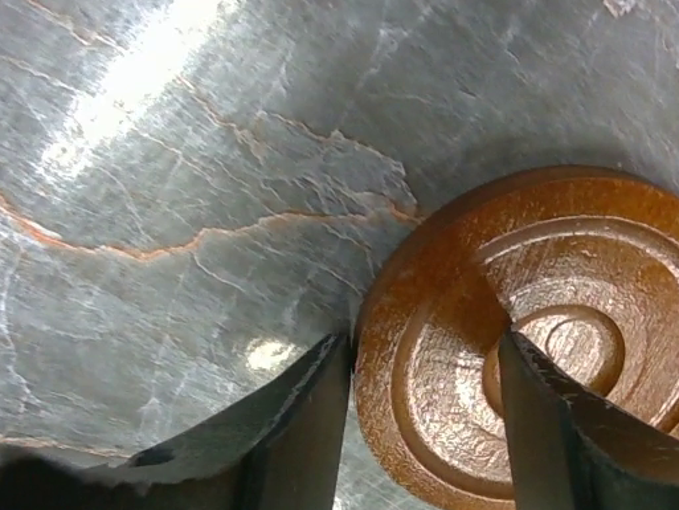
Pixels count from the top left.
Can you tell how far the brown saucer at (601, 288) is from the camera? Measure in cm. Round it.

Its depth is about 14cm.

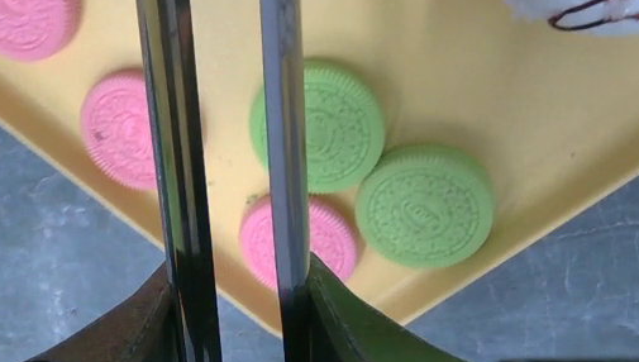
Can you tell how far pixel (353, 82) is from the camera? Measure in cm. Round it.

Its depth is about 17cm.

